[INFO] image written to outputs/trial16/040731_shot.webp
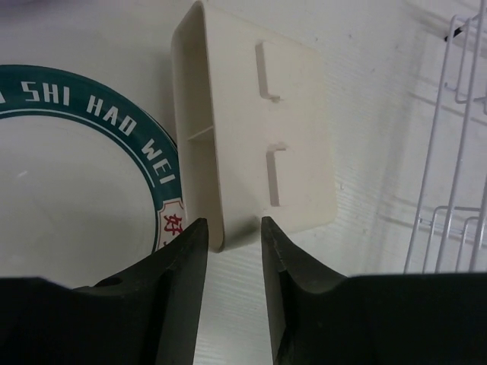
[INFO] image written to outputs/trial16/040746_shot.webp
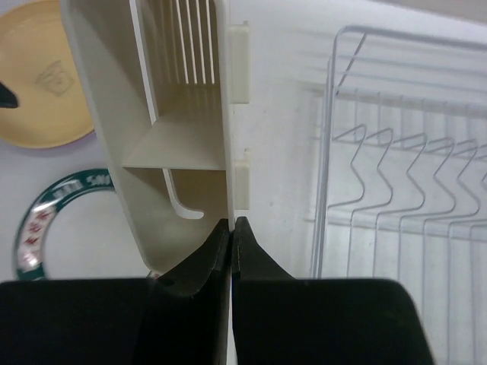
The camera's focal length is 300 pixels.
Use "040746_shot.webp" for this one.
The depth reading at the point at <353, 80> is 17 in.
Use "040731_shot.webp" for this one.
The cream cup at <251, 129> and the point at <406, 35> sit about 8 in from each other.
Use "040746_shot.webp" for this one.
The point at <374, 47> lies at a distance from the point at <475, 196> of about 10 in.
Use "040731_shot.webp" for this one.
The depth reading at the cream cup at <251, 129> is 6 in.
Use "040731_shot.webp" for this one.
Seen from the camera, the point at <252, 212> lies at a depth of 6 in.
